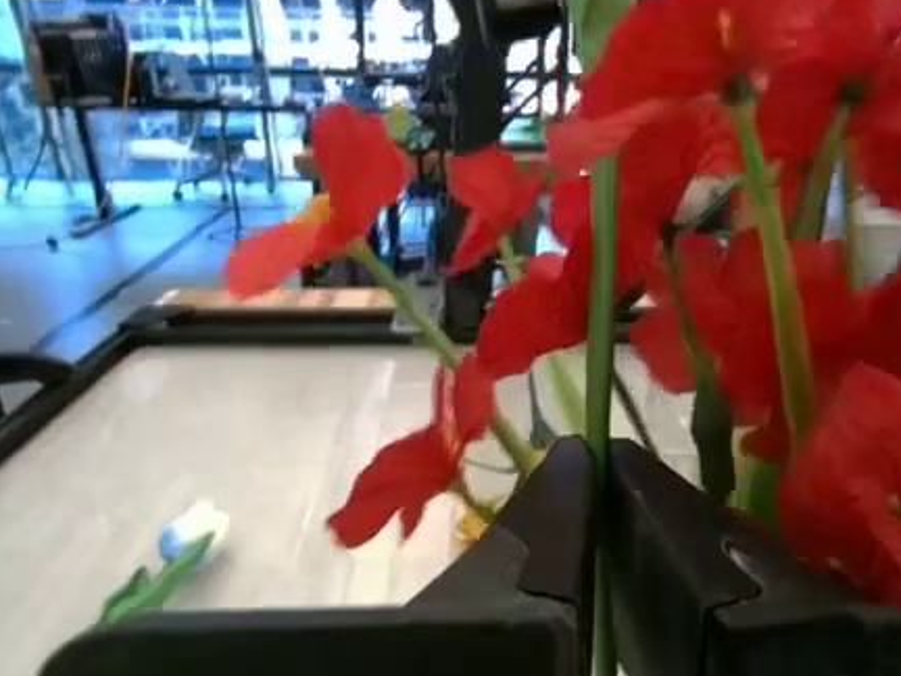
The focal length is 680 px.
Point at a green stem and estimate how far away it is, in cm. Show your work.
Position in the image: (810, 222)
Endpoints: (805, 238), (835, 114)
Apparent size = √((835 − 805)² + (238 − 114)²) = 128 px
Actual size ≈ 1.9 cm
Depth = focal length × actual size / apparent size = 680 × 1.9 / 128 = 10.1 cm
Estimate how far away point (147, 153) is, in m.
4.331
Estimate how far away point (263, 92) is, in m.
4.082
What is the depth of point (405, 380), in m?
0.692
